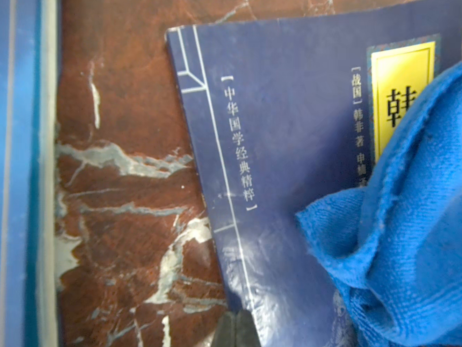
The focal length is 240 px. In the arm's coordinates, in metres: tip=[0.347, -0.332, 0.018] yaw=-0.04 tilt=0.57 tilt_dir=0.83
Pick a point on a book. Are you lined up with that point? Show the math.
Book: at (282, 143)
Spot straight below the gripper: (230, 314)
Gap right in the picture ≈ 0.023 m
Gap up in the picture ≈ 0.069 m
Picture right, in the arm's axes = (cos(yaw), sin(yaw)) = (cos(-0.04), sin(-0.04)) = (0.999, -0.040)
Picture up, in the arm's axes = (-sin(yaw), cos(yaw)) = (0.040, 0.999)
Move = gap right × picture right + gap up × picture up = 0.023 × (0.999, -0.040) + 0.069 × (0.040, 0.999) = (0.026, 0.068) m
Target = tip + move = (0.347, -0.332) + (0.026, 0.068) = (0.373, -0.264) m
Distance to move = √(0.026² + 0.068²) = 0.073 m
Lined up (within 0.02 m)? 0.073 ≥ 0.02, so no
